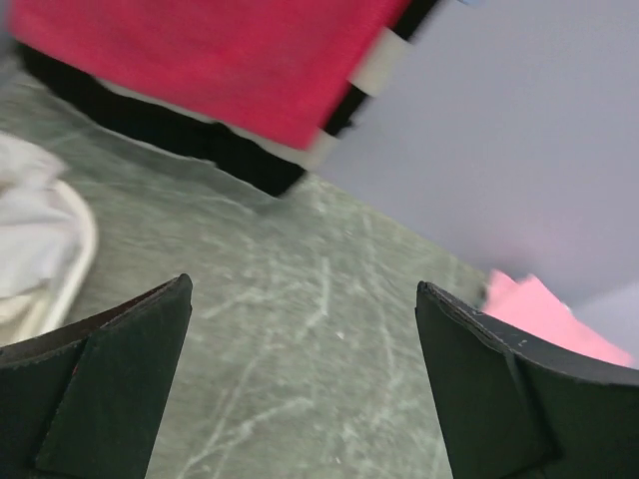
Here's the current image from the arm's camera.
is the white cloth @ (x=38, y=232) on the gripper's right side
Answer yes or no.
no
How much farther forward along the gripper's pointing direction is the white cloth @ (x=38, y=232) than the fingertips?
4.5 in from the fingertips.
